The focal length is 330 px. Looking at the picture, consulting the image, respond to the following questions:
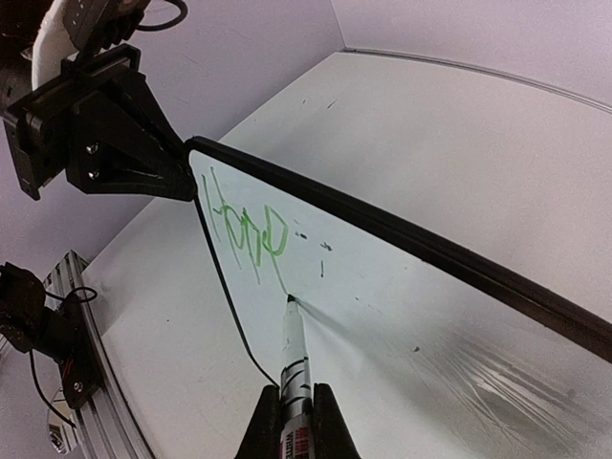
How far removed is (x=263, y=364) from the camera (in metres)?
0.25

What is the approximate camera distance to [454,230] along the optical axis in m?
0.31

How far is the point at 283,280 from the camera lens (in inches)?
5.57

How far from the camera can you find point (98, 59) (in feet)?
0.49

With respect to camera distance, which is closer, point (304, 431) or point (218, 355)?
point (304, 431)

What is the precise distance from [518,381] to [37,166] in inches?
8.65

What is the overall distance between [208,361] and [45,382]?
0.30m

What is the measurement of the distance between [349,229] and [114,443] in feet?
1.22

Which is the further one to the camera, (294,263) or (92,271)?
(92,271)

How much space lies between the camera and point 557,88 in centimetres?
38.6

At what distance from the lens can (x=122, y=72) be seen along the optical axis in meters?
0.15

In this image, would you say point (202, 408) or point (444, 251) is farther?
point (202, 408)

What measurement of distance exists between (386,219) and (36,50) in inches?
6.83

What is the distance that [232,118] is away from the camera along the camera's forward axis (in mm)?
604

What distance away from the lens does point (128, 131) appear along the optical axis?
14.7 centimetres

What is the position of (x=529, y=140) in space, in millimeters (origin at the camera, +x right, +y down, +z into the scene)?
(297, -117, 342)

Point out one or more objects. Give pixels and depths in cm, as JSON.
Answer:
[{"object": "white marker", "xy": [294, 360], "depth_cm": 10.4}]

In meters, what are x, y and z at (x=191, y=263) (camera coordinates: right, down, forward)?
(-0.139, 0.042, 0.411)
